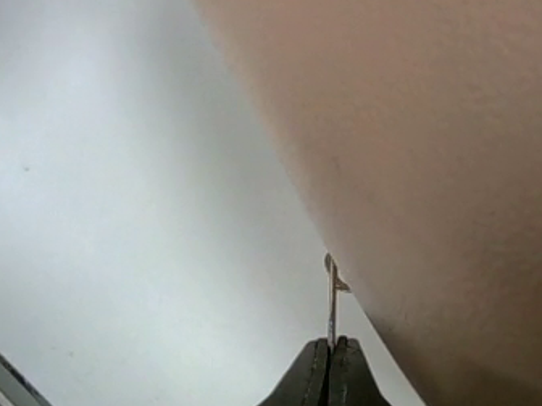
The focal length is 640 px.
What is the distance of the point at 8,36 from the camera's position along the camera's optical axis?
44.5cm

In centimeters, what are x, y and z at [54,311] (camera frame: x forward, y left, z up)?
(35.2, 11.5, -5.9)

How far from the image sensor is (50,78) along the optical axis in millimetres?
413

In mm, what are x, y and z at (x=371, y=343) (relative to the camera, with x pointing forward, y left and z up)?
(263, -42, -60)

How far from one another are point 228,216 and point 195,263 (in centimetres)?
2.8

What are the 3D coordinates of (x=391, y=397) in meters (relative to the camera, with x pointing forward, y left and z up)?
(0.252, -0.049, -0.080)

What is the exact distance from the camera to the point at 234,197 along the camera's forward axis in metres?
0.32

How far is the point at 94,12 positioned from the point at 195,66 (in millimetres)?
94

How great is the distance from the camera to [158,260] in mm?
330

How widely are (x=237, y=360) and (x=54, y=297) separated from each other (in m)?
0.12

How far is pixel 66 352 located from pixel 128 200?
85 millimetres

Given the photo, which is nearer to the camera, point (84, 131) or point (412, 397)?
point (412, 397)

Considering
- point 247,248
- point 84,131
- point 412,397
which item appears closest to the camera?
point 412,397

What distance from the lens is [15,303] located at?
36.8 cm

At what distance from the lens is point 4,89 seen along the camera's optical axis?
430mm

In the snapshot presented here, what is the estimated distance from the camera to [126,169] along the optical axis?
1.179 ft

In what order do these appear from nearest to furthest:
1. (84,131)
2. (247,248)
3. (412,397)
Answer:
(412,397), (247,248), (84,131)

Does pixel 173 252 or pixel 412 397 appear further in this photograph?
pixel 173 252

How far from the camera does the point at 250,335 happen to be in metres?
0.29

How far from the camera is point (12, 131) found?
414 millimetres

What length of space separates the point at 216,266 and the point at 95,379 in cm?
8.5

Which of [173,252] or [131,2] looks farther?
[131,2]

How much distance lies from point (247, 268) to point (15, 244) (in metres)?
0.15
